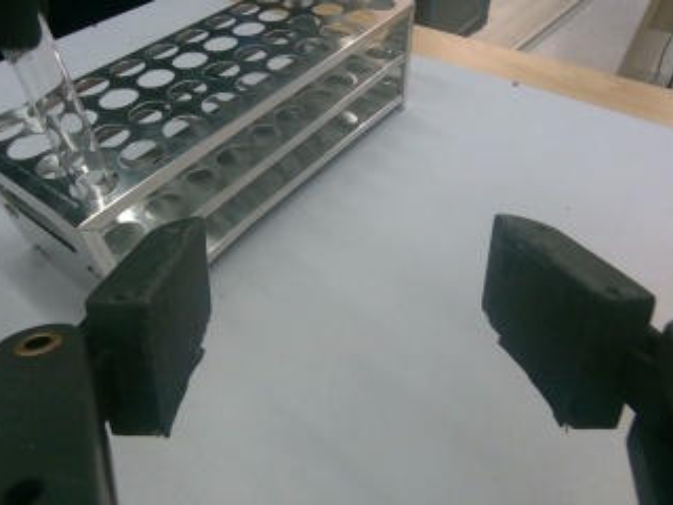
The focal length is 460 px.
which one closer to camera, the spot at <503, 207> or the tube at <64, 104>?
The tube at <64, 104>, it seems.

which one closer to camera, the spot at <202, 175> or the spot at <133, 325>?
The spot at <133, 325>, it seems.

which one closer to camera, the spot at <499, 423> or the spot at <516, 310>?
The spot at <516, 310>, it seems.

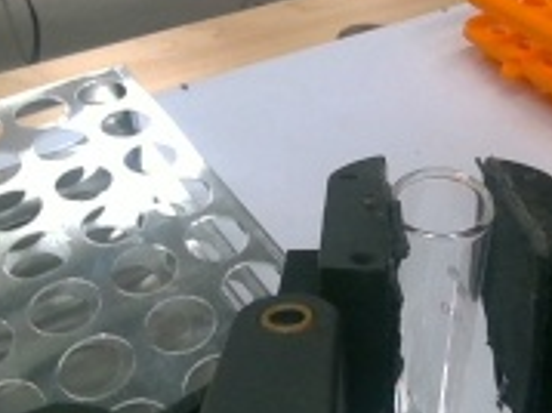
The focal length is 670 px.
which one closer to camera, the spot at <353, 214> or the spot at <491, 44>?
The spot at <353, 214>, it seems.

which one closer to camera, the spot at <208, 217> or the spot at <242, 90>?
The spot at <208, 217>, it seems.

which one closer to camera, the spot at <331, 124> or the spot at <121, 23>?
The spot at <331, 124>, it seems.

